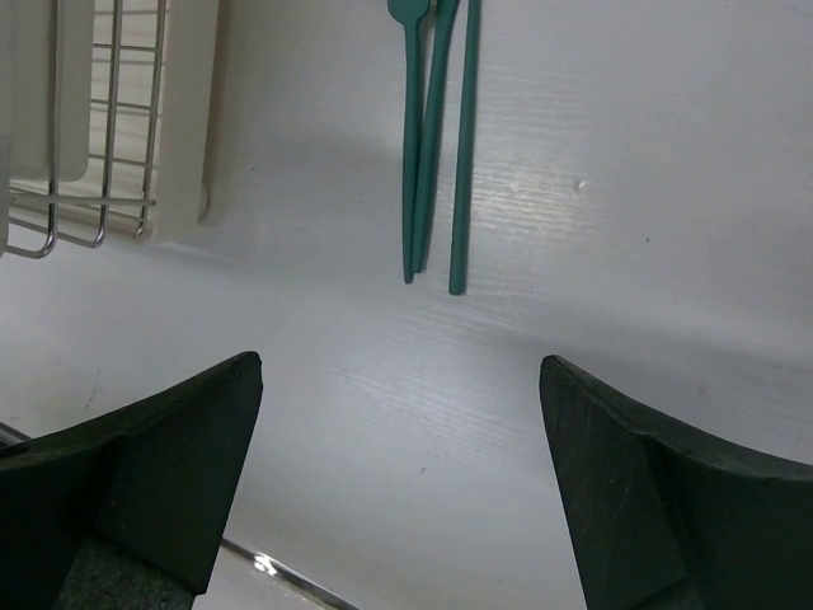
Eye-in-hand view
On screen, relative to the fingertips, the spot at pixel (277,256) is higher.
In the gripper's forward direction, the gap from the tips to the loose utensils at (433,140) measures 147 mm.
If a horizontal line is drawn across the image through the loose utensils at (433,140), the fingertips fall below it.
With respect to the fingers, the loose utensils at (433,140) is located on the right.
